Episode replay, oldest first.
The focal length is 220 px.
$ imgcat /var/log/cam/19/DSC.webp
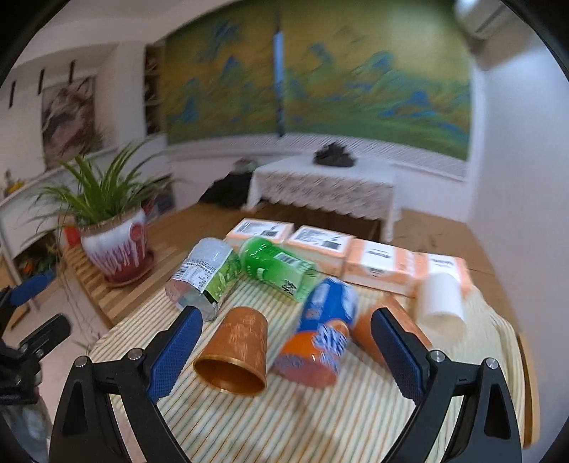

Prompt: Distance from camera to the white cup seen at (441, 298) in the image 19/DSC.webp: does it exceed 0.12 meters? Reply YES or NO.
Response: YES

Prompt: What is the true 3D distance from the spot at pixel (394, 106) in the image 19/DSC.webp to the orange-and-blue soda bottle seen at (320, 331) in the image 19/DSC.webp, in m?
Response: ~1.633 meters

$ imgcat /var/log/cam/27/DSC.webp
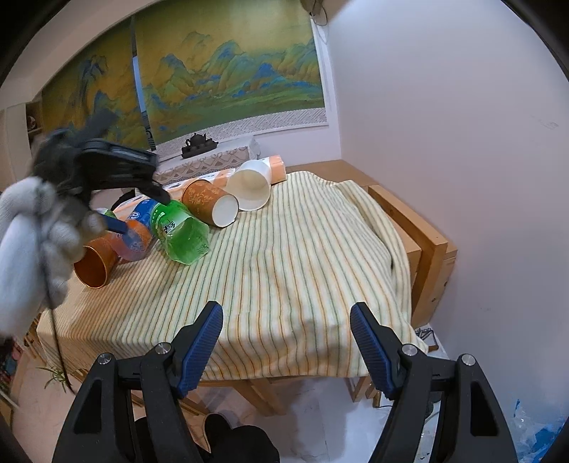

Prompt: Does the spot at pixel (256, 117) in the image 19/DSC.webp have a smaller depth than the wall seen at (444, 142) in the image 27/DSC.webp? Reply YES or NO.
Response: NO

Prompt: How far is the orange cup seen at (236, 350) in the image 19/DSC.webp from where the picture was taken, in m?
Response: ~0.182 meters

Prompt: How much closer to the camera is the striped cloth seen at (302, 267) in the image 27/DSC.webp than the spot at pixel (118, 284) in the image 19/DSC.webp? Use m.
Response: 0.130 meters

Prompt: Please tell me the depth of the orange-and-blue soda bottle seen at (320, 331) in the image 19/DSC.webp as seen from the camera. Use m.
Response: ~0.204 meters

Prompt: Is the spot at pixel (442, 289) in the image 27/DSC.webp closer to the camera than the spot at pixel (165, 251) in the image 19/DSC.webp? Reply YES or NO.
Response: NO

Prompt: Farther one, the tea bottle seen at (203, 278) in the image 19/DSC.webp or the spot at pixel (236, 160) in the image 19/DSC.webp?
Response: the spot at pixel (236, 160) in the image 19/DSC.webp

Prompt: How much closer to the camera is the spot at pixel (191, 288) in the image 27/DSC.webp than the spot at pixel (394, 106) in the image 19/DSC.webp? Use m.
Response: 0.945 meters

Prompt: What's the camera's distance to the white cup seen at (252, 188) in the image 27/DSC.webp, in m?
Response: ~0.358 meters

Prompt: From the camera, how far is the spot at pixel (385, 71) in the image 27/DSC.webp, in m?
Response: ~0.727 meters

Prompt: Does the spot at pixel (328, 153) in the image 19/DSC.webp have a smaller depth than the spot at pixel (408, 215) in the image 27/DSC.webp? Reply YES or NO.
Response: NO

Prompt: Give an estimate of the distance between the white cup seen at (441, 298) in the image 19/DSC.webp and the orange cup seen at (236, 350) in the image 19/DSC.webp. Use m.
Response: ~0.243 meters

